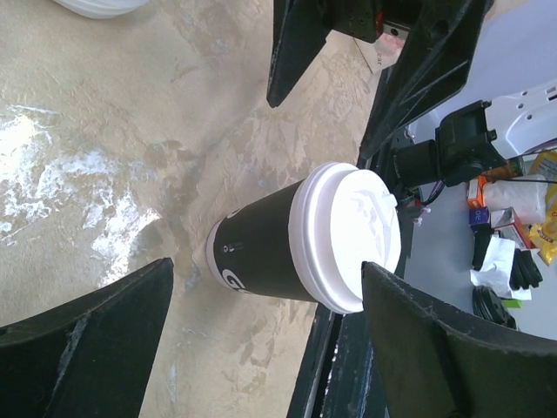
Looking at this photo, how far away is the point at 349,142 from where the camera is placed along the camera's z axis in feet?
1.50

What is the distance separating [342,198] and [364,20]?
135 mm

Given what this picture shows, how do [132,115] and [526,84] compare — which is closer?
[132,115]

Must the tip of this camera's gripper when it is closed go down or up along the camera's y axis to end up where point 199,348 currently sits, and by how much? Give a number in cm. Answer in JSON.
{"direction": "down", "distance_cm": 7.3}

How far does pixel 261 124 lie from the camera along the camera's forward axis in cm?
33.3

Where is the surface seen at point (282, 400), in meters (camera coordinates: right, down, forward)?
(-0.001, 0.161, 0.289)

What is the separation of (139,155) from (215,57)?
0.415 ft

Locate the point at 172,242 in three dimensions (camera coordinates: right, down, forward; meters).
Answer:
(-0.079, 0.022, 0.240)

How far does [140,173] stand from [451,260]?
60.8 centimetres

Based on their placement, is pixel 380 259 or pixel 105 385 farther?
pixel 380 259

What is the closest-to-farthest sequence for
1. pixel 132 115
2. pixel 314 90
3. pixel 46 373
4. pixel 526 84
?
pixel 46 373 < pixel 132 115 < pixel 314 90 < pixel 526 84

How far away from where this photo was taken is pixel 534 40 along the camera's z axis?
0.59m

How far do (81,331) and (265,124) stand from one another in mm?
283

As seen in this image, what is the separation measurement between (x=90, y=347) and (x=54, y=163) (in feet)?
0.50

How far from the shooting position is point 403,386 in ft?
0.32

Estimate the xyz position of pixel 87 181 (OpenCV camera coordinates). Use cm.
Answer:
(-12.0, -1.8, 20.5)

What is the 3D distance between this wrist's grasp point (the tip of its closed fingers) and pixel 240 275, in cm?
8.8

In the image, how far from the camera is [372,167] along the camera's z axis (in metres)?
0.50

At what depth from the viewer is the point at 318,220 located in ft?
0.59

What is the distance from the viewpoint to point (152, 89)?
0.25 m

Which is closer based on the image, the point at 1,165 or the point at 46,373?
the point at 46,373

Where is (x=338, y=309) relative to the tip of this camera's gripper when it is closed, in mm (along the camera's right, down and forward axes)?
(39, 31, 45)

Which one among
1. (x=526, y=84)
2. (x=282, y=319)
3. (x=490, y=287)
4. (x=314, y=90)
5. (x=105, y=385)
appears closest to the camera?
(x=105, y=385)

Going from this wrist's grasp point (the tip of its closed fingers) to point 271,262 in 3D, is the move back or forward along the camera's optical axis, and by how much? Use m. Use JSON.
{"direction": "forward", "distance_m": 0.050}

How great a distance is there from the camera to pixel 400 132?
56.6 centimetres

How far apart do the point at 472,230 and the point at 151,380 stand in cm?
78.7

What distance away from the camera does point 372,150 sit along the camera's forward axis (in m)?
0.21
